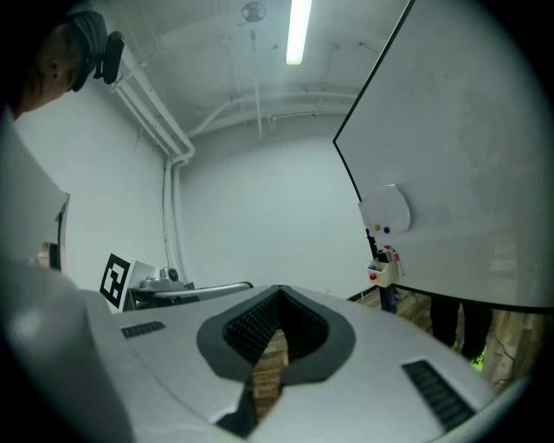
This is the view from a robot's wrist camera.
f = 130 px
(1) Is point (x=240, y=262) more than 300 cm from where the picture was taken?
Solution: no
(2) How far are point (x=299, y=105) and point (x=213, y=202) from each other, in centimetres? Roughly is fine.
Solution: 217
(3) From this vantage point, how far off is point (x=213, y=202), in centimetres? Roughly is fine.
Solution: 180
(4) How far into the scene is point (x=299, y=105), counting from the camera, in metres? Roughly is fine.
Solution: 1.80
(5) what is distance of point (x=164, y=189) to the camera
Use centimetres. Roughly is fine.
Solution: 139
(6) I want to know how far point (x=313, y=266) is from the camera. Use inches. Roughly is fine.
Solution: 67
